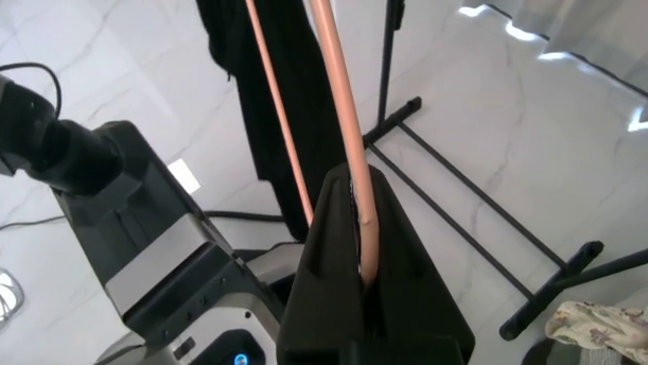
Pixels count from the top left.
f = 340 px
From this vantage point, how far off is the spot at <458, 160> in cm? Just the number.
117.4
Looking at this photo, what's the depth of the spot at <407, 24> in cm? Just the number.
144.5
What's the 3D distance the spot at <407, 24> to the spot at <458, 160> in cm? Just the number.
66.4
